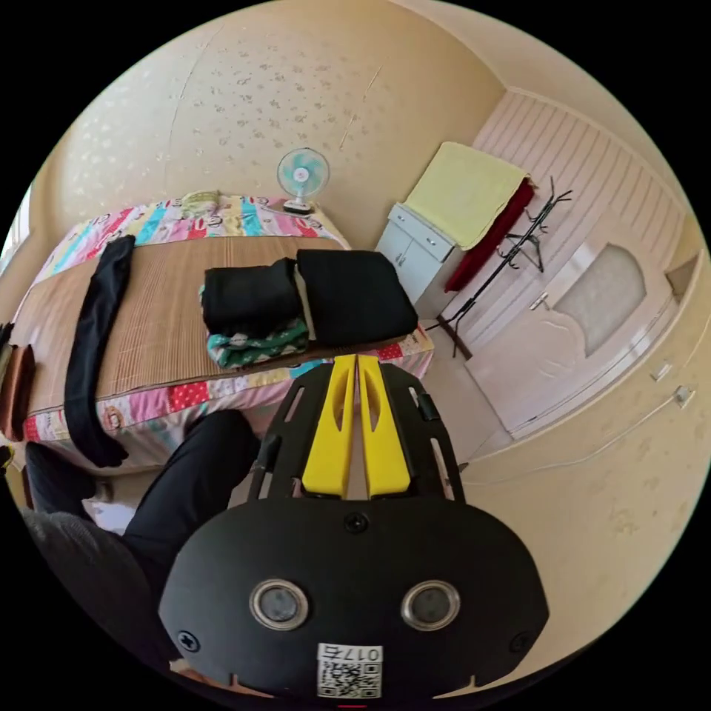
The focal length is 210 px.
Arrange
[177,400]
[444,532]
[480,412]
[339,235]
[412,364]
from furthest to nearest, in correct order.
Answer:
[480,412] → [339,235] → [412,364] → [177,400] → [444,532]

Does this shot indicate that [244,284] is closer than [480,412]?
Yes

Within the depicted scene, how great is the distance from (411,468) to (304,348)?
0.664 metres

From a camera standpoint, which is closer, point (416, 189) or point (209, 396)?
point (209, 396)

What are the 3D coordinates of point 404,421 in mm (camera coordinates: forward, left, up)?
(79, -19, -23)

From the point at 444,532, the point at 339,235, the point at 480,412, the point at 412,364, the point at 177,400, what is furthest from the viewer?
the point at 480,412

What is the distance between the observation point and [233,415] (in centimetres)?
59.3

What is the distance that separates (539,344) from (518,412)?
785 mm

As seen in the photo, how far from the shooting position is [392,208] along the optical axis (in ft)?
6.947

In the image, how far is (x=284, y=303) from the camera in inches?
21.82

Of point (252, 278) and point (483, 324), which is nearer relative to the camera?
point (252, 278)

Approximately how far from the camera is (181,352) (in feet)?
1.951

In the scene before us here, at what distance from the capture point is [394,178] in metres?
1.752

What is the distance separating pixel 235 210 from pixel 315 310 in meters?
1.424

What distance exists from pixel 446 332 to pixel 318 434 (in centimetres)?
293.9

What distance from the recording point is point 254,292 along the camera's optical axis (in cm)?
54.9

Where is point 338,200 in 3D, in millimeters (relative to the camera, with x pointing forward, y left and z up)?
(1805, 189, 1700)

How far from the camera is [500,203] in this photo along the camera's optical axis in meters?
1.270

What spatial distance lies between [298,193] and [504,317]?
245.2 cm

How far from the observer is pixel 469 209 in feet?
4.939

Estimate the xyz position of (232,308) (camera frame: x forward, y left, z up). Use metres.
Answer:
(0.503, 0.340, 0.147)

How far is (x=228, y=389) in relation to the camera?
1.989ft

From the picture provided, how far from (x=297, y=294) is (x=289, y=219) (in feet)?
4.155
